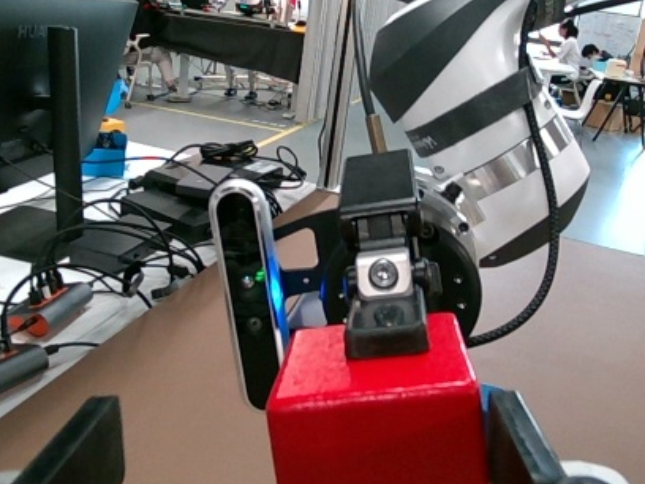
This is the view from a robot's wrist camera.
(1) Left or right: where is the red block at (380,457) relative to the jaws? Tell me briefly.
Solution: Measured against the claw, the red block at (380,457) lies right.
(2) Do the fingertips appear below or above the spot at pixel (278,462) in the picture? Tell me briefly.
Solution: The fingertips appear above the spot at pixel (278,462) in the picture.
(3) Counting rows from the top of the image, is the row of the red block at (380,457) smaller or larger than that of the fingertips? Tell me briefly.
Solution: The row number is larger for the red block at (380,457).
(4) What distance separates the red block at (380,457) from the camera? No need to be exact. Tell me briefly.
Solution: The red block at (380,457) sits 6 in from the camera.
